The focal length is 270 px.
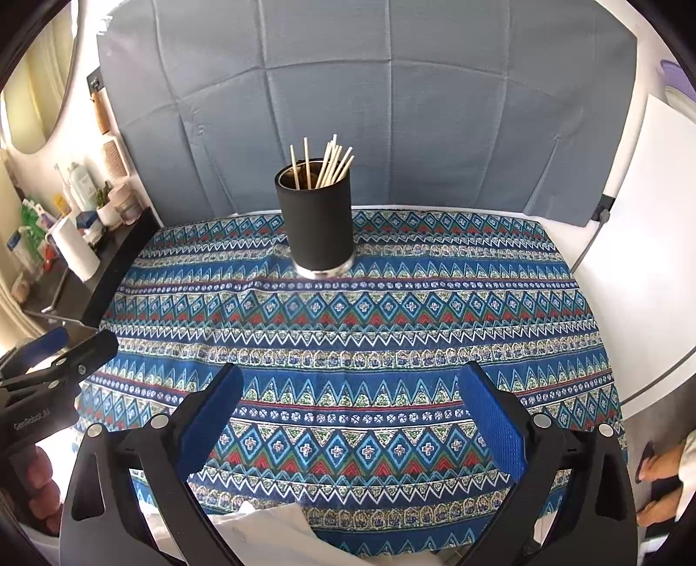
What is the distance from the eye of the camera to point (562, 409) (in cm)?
27.1

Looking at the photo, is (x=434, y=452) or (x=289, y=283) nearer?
(x=434, y=452)

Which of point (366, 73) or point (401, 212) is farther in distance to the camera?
point (401, 212)

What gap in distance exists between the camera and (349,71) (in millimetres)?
329

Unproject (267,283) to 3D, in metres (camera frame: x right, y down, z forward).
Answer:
(-0.137, -0.012, 0.442)

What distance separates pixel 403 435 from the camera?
28.5 cm

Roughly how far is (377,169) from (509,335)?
38.2cm

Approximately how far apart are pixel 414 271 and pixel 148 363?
19.14 inches

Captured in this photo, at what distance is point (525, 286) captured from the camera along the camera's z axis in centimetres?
41.5

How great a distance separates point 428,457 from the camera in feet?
0.865

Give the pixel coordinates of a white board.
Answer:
[653,262]

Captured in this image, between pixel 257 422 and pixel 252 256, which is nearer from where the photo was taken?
pixel 257 422

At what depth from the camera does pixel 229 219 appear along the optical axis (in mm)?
563

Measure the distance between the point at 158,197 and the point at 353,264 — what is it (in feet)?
1.701

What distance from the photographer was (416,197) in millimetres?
533

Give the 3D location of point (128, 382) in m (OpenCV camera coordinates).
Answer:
(-0.374, 0.157, 0.322)

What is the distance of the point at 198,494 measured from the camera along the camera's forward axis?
227 millimetres

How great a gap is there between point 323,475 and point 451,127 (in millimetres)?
575
